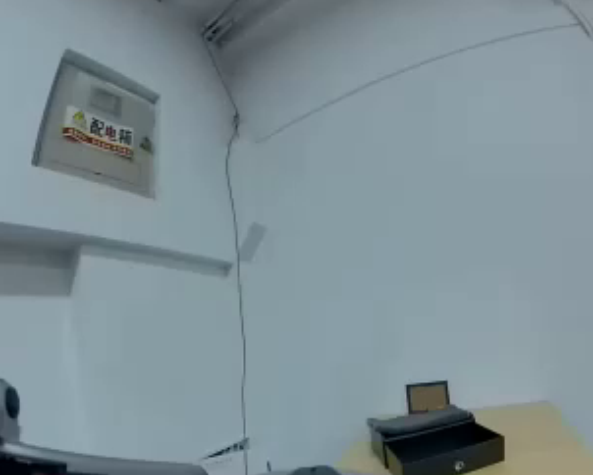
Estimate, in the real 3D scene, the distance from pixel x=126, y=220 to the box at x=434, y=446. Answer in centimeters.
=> 115.3 centimeters
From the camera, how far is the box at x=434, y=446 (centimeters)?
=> 51.8 centimeters
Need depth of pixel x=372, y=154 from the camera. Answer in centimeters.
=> 124.2 centimeters
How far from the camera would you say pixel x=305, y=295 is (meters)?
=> 1.230 meters
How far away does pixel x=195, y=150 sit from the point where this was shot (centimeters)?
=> 138.7 centimeters
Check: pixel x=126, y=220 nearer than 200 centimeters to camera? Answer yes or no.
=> Yes
